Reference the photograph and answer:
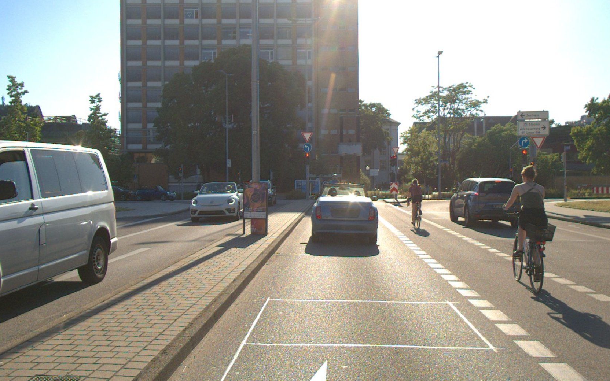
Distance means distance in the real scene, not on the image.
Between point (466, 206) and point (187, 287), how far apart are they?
15291mm

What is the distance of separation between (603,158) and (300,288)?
70.3m

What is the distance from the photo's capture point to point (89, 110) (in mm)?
32057

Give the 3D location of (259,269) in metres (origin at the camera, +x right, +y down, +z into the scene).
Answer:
(-0.74, 1.23, 9.76)

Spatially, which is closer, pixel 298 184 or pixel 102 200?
pixel 102 200

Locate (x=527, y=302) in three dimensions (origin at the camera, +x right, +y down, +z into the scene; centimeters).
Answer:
(283, 135, 747)

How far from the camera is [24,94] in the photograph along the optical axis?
85.8 ft

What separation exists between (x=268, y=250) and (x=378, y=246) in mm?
3207

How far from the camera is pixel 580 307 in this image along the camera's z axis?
7220mm

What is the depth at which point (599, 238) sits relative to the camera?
16.4 m

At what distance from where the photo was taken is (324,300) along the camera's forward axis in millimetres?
7548

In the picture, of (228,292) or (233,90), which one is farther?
(233,90)

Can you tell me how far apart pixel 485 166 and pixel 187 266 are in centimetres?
6436

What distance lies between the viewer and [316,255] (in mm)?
11862

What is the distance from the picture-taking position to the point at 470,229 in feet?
62.0

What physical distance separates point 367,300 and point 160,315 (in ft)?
8.72

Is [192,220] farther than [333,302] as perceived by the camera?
Yes

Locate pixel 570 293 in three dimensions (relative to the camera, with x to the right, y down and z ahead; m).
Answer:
(3.70, 1.37, 8.17)

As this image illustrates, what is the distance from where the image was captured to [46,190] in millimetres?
7408

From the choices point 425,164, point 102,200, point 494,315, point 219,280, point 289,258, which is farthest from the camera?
point 425,164

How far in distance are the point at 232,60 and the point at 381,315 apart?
75934mm

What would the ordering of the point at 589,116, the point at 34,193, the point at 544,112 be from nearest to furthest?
the point at 34,193 → the point at 544,112 → the point at 589,116

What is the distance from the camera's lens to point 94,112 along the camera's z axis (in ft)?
106
